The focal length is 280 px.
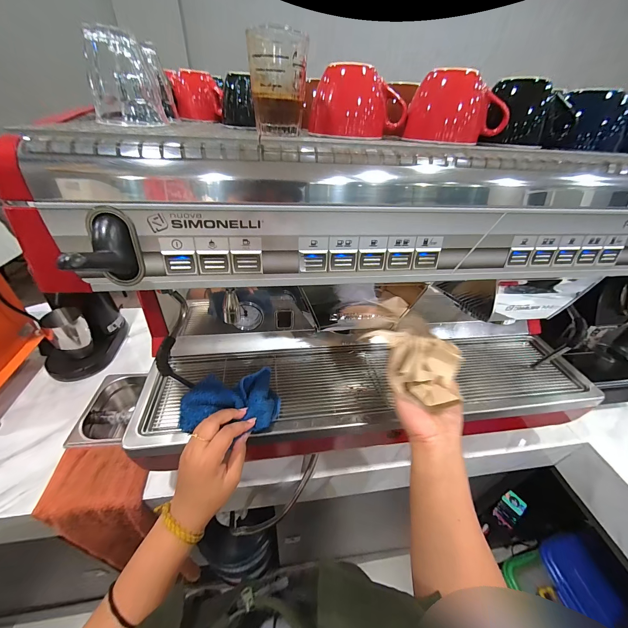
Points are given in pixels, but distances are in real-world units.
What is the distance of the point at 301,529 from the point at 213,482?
0.781 m

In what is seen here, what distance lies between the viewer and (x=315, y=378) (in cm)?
49.3

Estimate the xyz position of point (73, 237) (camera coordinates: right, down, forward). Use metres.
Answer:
(-0.208, -0.066, 0.238)

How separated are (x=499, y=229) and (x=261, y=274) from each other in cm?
25.2

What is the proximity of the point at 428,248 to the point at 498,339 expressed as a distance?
407 millimetres

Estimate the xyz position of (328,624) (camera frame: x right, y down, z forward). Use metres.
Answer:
(0.011, 0.237, 0.210)

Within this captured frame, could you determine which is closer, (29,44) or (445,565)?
(445,565)

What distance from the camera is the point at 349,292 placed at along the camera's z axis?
0.655m

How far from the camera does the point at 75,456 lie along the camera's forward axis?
0.487m

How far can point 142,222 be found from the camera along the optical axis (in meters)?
0.235

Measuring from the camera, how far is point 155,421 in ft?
1.316

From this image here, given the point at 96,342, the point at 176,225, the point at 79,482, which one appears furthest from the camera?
the point at 96,342

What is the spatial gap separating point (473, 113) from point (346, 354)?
0.393 meters

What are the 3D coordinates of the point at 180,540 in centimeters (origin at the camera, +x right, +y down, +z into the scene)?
(-15.0, 25.5, 31.1)

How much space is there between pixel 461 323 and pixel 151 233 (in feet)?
1.820

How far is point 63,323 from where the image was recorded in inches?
23.52

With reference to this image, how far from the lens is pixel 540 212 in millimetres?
288

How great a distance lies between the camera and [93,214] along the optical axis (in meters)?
0.228

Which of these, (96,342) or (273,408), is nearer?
(273,408)

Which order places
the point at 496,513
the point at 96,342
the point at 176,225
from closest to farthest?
1. the point at 176,225
2. the point at 96,342
3. the point at 496,513

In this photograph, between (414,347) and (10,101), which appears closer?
(414,347)

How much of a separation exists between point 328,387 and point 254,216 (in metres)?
0.331

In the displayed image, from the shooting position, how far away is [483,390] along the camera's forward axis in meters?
0.579
